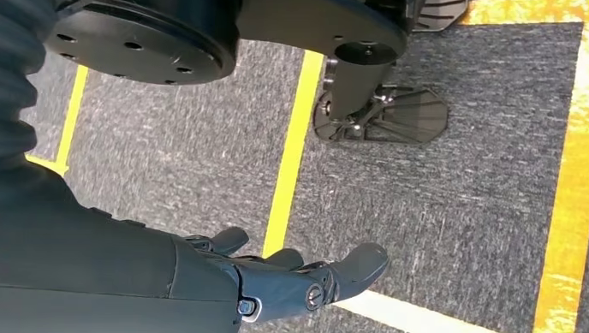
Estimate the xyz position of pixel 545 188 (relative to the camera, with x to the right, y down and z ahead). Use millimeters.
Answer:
(310, 27, 455)

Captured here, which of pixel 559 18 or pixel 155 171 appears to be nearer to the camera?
pixel 559 18

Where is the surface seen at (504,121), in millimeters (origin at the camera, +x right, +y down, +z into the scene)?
(277, -60, 487)

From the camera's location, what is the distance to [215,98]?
2.478ft

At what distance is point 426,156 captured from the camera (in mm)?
531

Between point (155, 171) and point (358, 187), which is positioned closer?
point (358, 187)

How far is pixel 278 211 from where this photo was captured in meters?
0.645

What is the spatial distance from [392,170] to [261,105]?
278 millimetres

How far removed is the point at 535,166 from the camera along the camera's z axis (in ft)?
1.522

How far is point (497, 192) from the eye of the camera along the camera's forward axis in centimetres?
48.1

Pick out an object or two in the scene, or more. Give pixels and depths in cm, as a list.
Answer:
- grey floor (458, 195): 50.4 cm

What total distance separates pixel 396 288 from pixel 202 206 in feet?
1.311

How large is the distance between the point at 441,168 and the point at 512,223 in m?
0.112

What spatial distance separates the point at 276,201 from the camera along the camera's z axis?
2.130 ft

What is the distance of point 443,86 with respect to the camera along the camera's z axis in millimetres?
532

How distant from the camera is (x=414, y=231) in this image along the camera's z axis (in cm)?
52.7

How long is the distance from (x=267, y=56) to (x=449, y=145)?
1.217 feet
